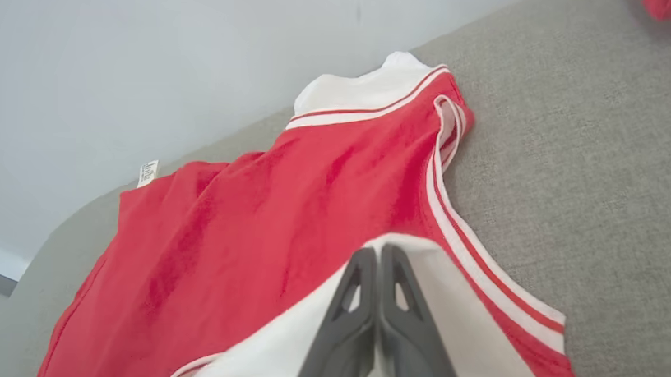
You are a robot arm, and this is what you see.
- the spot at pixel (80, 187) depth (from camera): 85.9 centimeters
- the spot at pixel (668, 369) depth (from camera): 12.4 centimeters
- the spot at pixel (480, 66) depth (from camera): 30.4 centimeters
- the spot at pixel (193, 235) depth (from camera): 32.9 centimeters
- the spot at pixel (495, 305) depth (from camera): 16.6 centimeters
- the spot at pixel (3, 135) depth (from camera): 78.8 centimeters
